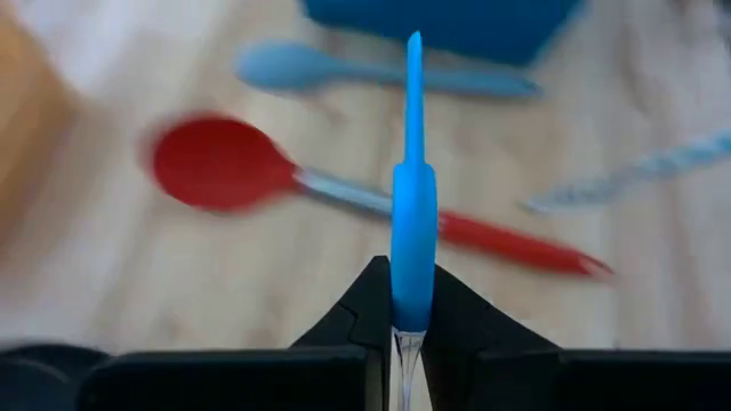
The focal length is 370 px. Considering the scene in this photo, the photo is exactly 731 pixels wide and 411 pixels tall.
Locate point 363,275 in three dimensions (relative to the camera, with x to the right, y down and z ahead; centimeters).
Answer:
(-0.1, 1.7, 9.3)

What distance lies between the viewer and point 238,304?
0.259 metres

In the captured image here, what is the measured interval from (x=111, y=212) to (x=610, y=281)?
0.384 metres

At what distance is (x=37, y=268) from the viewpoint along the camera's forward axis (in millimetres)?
262

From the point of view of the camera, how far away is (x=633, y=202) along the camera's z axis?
30.5cm

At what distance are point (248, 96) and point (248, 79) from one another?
0.058 ft

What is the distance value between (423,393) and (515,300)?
9.4 cm

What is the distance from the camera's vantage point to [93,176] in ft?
0.956

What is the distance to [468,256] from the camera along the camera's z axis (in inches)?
11.02

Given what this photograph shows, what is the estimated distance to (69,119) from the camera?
31.0cm

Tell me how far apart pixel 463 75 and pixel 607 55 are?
15.7 cm

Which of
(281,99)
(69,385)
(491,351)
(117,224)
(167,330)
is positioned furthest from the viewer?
(281,99)

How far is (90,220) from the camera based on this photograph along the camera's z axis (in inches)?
10.92

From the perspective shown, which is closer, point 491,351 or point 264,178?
point 491,351

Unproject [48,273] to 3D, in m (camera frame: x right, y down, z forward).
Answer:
(-0.229, 0.046, 0.261)

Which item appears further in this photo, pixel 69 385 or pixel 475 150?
pixel 475 150

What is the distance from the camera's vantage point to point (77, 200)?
0.283m
